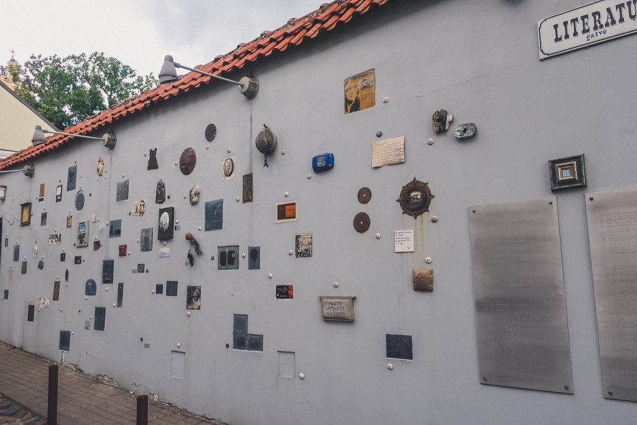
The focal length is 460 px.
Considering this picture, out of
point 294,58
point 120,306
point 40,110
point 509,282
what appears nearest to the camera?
point 509,282

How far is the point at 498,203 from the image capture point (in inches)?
129

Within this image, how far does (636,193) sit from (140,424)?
12.4ft

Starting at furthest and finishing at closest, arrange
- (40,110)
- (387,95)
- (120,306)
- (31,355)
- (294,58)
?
(40,110), (31,355), (120,306), (294,58), (387,95)

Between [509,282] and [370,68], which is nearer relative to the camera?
[509,282]

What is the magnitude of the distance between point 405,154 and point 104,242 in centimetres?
492

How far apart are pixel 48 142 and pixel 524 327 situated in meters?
8.38

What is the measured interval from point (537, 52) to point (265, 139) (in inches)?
100

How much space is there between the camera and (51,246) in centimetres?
784

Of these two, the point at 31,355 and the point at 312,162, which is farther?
the point at 31,355

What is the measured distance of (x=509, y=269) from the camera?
125 inches

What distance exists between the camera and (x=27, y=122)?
13.6 m

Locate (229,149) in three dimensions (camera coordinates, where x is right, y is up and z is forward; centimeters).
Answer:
(-99, 71, 517)

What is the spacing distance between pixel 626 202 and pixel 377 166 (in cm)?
180

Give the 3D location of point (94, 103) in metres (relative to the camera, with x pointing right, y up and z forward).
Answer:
(-9.98, 4.86, 20.59)

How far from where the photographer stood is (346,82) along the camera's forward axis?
4.26 m

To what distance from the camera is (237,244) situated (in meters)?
4.93

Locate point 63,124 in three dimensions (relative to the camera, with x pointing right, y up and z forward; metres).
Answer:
(-10.92, 3.78, 19.73)

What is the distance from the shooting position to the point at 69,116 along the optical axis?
19938mm

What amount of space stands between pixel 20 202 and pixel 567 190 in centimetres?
950

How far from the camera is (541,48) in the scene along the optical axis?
319cm

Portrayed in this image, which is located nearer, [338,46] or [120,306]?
[338,46]

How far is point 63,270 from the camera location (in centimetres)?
745
